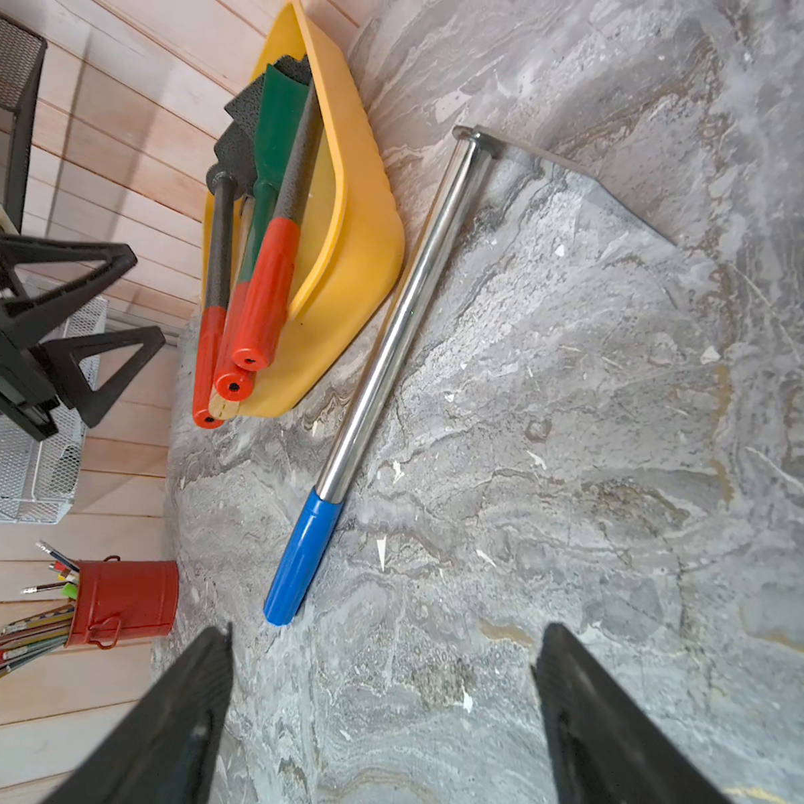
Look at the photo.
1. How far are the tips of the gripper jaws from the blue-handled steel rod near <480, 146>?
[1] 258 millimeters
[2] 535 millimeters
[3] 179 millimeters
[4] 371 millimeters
1
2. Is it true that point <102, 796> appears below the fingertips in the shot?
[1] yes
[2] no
1
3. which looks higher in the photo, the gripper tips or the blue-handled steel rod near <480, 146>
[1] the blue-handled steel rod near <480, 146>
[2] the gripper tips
1
